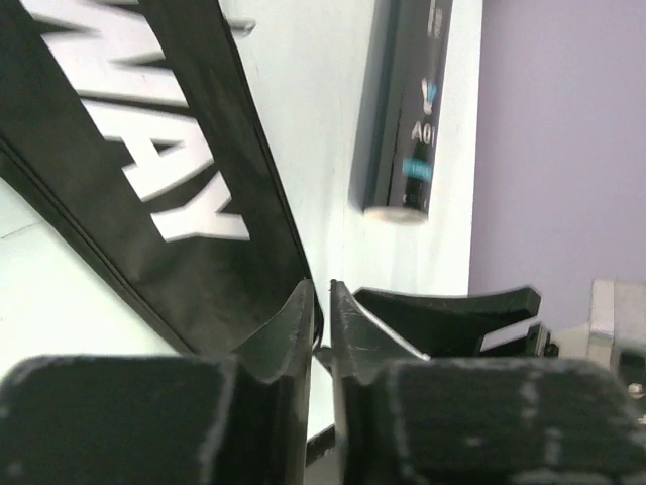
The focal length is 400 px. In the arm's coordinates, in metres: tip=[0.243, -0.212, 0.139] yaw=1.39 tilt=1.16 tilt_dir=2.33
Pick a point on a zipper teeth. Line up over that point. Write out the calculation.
Zipper teeth: pixel (14, 157)
Spot straight below the gripper: (153, 272)
Gap right in the image ~ -0.061 m
Gap up in the image ~ 0.057 m
Image right, in the arm's axes = (cos(yaw), sin(yaw)) = (cos(1.39), sin(1.39)) = (0.180, 0.984)
Image up, in the arm's axes = (-sin(yaw), cos(yaw)) = (-0.984, 0.180)
Move = gap right * image right + gap up * image up = -0.061 * (0.180, 0.984) + 0.057 * (-0.984, 0.180) = (-0.067, -0.050) m
New position = tip + move = (0.243, -0.212) + (-0.067, -0.050) = (0.176, -0.262) m
Distance to move = sqrt((-0.067)**2 + (-0.050)**2) = 0.084 m
Already lined up (within 0.02 m)? 0.084 >= 0.02, so no
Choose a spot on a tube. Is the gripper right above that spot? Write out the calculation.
Tube: pixel (411, 83)
Spot straight below the gripper: (153, 272)
Gap right in the image ~ 0.255 m
Gap up in the image ~ 0.168 m
Image right, in the arm's axes = (cos(yaw), sin(yaw)) = (cos(1.39), sin(1.39)) = (0.180, 0.984)
Image up, in the arm's axes = (-sin(yaw), cos(yaw)) = (-0.984, 0.180)
Move = gap right * image right + gap up * image up = 0.255 * (0.180, 0.984) + 0.168 * (-0.984, 0.180) = (-0.119, 0.281) m
New position = tip + move = (0.243, -0.212) + (-0.119, 0.281) = (0.124, 0.069) m
Distance to move = sqrt((-0.119)**2 + 0.281**2) = 0.305 m
Lined up (within 0.02 m)? 0.305 >= 0.02, so no
